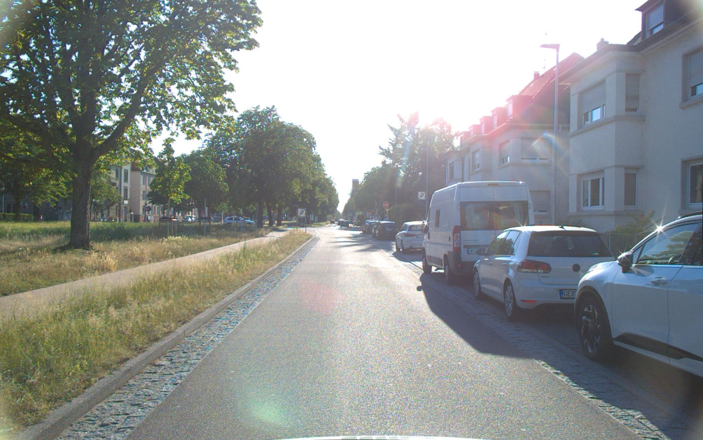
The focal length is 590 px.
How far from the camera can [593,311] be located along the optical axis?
6892 mm

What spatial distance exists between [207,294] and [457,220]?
20.6 ft

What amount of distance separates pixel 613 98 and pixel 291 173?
39.6 metres

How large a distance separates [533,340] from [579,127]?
57.9 feet

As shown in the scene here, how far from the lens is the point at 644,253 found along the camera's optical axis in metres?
6.00

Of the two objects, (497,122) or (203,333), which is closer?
(203,333)

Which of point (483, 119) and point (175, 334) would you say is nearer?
point (175, 334)

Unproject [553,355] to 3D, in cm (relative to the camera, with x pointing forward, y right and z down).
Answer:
(682, 226, 153)

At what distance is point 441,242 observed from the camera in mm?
15821

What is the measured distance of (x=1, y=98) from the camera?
14.4 meters

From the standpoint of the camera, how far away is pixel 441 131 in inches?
2652

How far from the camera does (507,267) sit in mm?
9811

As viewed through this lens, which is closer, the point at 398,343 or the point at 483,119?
the point at 398,343

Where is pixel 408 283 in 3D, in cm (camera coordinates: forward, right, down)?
(1450, 127, 156)

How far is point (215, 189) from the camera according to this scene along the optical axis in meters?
35.6

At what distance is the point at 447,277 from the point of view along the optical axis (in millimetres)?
15322

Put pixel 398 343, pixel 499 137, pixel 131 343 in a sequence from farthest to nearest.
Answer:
pixel 499 137 > pixel 398 343 > pixel 131 343

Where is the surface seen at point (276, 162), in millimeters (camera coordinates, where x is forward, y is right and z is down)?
(54396, -7468, -4674)

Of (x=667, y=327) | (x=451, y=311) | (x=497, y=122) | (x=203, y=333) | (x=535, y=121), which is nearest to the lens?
(x=667, y=327)

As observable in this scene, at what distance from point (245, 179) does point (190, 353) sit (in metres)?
42.3

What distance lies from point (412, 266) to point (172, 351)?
46.8ft

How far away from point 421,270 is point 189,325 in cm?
1189

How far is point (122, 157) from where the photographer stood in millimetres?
22122
